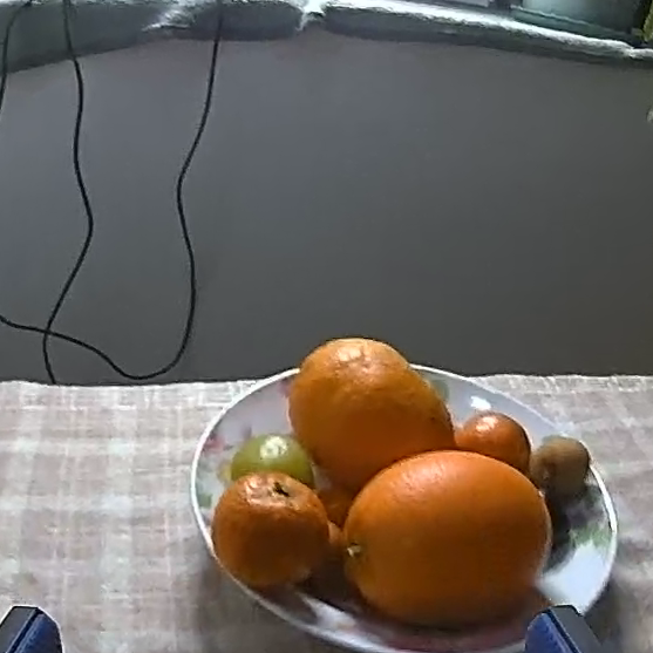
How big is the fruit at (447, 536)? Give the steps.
Real size ≈ 6.2 cm
Endpoints: (447, 450), (447, 626)
Size in pixels = 626 - 450 = 176 px
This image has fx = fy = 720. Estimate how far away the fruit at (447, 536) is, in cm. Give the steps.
Distance = focal length · real size / size in pixels = 720 · 6.2 / 176 = 25.4 cm
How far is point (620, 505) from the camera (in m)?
0.34
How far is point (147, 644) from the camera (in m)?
0.26
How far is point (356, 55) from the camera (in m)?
0.56
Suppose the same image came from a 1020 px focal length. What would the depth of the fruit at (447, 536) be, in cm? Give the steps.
Distance = focal length · real size / size in pixels = 1020 · 6.2 / 176 = 35.9 cm
